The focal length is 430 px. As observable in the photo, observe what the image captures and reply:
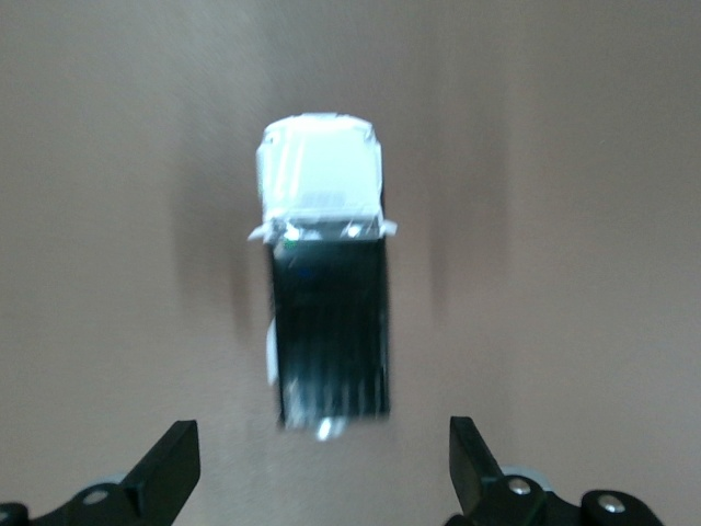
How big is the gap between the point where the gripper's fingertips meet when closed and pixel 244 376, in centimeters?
5.6

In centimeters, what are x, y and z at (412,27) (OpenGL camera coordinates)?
(2.7, 11.0, -19.4)

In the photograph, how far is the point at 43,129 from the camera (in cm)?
18.0

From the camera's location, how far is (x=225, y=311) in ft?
0.645

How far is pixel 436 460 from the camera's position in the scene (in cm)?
21.6

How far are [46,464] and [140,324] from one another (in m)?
0.078

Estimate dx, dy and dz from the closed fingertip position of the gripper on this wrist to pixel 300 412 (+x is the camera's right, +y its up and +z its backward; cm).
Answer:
(-0.8, 1.2, 1.8)

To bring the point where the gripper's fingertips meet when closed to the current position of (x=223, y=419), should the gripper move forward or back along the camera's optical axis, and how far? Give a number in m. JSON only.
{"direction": "forward", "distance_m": 0.037}

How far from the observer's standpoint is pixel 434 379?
21.2 cm

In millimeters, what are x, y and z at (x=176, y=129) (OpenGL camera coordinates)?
(-78, 61, -187)

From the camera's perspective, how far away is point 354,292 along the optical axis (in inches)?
5.69

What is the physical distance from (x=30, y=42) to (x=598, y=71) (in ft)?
0.843

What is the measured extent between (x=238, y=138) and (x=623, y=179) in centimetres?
19.0

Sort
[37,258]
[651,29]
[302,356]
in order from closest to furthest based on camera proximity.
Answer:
[302,356]
[37,258]
[651,29]

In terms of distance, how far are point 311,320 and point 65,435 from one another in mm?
142

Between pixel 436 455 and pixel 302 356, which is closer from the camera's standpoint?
pixel 302 356

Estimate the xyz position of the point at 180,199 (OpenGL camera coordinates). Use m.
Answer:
(-0.078, 0.030, -0.190)

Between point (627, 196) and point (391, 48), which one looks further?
point (627, 196)

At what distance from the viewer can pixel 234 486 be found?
8.08 inches

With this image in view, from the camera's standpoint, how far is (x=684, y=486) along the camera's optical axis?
234mm

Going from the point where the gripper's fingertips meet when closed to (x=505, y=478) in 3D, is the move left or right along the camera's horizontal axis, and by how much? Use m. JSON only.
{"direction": "right", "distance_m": 0.050}

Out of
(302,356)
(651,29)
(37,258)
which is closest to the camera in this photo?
(302,356)

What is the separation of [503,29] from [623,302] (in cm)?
15.0

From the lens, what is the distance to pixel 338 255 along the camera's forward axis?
0.142 meters

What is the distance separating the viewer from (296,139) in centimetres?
13.8

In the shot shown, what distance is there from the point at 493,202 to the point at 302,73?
4.24 inches
